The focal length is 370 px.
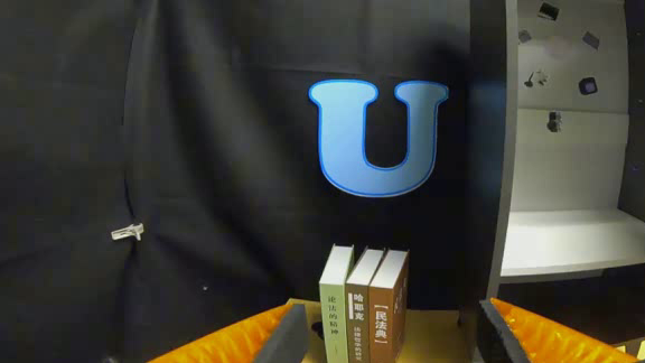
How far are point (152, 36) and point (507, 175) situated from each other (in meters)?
0.858

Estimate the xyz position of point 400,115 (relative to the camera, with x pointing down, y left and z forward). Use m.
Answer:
(-0.174, -0.181, 0.813)

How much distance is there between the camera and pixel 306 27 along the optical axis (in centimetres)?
79.6

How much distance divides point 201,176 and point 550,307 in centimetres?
85.0

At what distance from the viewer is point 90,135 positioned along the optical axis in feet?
2.170

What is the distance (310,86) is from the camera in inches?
32.71

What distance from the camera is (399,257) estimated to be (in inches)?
25.21

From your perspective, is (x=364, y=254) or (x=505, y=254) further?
(x=364, y=254)

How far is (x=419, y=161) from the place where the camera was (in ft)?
2.725

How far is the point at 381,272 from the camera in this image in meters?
0.582

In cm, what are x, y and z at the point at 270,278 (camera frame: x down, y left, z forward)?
(30.5, 15.1, 95.8)

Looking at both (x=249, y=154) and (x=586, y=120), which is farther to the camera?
(x=249, y=154)

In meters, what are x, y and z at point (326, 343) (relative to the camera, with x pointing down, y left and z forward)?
(0.333, 0.007, 0.591)

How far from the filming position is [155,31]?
766 millimetres

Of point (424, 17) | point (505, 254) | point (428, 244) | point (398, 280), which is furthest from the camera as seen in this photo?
point (428, 244)

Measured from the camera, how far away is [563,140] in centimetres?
61.8

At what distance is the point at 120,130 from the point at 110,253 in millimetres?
322

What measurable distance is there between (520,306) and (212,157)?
2.556 feet

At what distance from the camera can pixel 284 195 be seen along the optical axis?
0.893 meters

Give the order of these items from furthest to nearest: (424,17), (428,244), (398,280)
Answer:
(428,244) > (424,17) > (398,280)

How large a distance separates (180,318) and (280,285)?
1.055 feet

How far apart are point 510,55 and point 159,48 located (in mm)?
797
